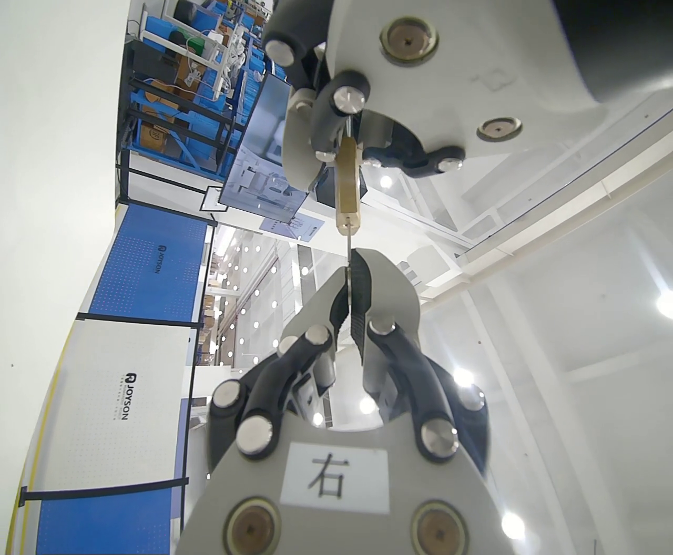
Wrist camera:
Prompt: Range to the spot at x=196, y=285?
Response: 269.8 cm.

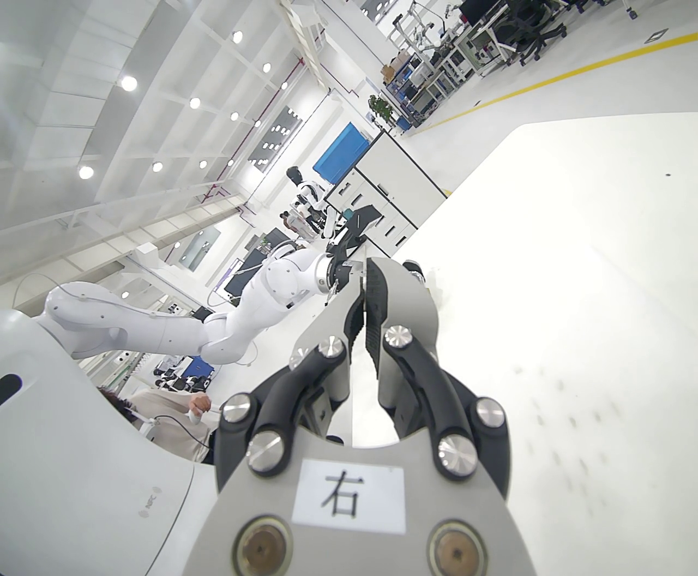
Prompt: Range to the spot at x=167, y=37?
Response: 287.6 cm.

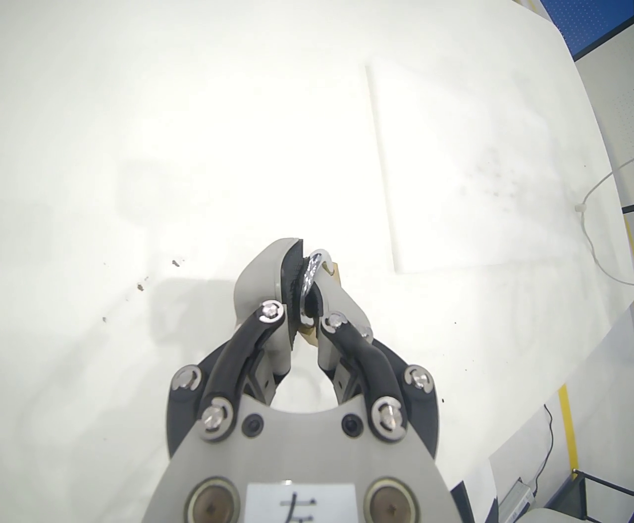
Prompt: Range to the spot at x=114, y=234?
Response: 13.7 cm.

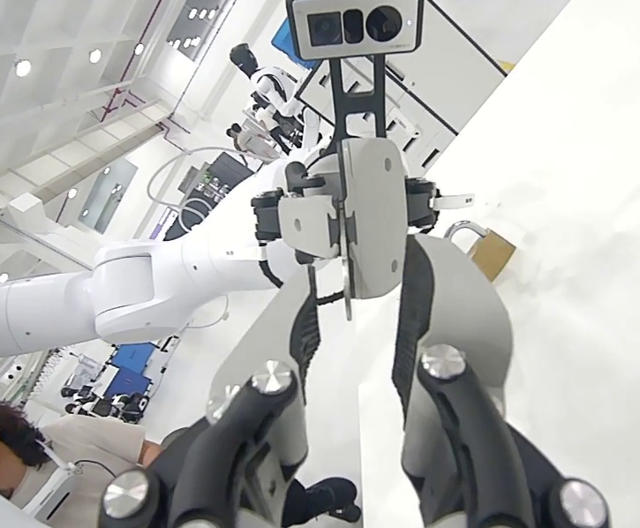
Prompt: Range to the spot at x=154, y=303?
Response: 48.0 cm.

